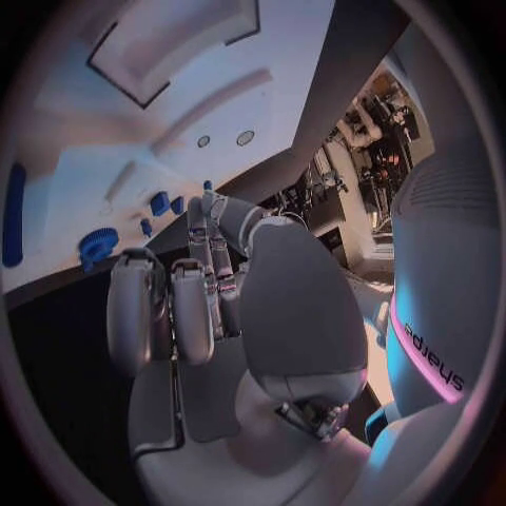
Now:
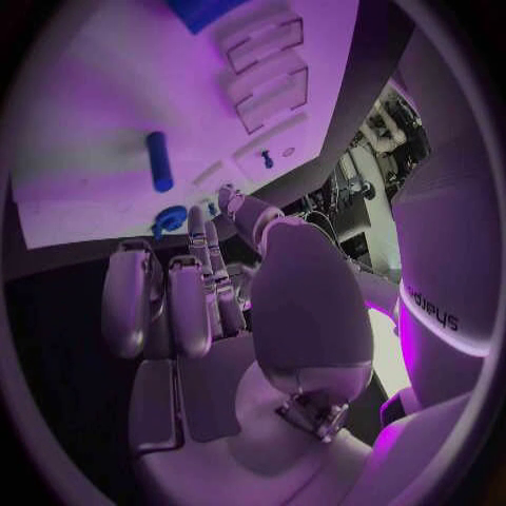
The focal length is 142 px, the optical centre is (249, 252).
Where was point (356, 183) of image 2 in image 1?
[331, 178]
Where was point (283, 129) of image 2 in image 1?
[229, 99]
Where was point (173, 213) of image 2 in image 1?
[99, 239]
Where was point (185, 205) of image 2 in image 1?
[112, 225]
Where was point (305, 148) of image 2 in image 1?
[272, 134]
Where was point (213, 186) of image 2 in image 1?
[140, 198]
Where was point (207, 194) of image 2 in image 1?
[136, 209]
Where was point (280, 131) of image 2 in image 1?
[225, 102]
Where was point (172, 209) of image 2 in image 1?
[95, 234]
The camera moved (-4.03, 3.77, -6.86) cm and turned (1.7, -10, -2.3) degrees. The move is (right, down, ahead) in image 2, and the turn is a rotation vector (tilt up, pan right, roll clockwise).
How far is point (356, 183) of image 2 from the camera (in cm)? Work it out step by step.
Match in image 1: (331, 178)
Lens distortion: too large to triangulate
Depth by eye ≈ 119.7 cm
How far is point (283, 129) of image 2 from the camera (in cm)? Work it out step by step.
Match in image 1: (229, 99)
Lens distortion: too large to triangulate
Depth by eye ≈ 15.6 cm
